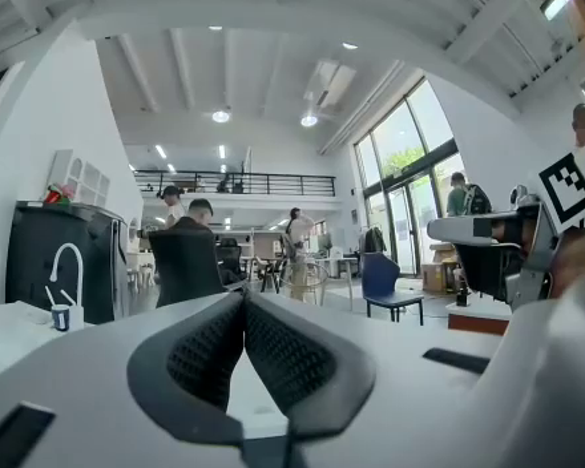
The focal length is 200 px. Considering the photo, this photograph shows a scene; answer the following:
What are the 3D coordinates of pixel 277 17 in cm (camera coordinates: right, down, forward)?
(-0.9, -149.2, 93.6)

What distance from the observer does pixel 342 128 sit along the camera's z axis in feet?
20.008

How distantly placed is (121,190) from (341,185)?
6.751 meters

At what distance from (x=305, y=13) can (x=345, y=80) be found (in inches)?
200.95

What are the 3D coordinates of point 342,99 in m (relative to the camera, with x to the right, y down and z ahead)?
(1.897, -4.429, 5.973)

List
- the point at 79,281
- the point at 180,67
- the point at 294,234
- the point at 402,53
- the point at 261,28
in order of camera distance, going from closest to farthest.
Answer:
the point at 79,281
the point at 261,28
the point at 402,53
the point at 294,234
the point at 180,67

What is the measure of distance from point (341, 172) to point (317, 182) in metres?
0.967

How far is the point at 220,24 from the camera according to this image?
2.922 feet

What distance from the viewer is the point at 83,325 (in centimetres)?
51.9

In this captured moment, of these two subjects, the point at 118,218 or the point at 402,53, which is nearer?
the point at 118,218

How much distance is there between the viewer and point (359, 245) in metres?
6.407

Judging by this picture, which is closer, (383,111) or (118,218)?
(118,218)

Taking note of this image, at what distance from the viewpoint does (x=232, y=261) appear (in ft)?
13.138

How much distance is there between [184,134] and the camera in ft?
18.487

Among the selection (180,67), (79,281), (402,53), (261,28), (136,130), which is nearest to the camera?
(79,281)

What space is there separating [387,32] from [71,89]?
3.515 metres

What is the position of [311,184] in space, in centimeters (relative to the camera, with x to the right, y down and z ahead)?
(73.6, -178.8, 728.5)

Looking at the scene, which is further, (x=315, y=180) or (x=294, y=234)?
(x=315, y=180)

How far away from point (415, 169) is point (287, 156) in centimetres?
415.6

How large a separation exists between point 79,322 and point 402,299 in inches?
84.08

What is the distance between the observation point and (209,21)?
0.845 meters

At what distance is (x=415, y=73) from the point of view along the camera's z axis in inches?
151.59

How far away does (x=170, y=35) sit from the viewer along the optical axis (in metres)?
2.848
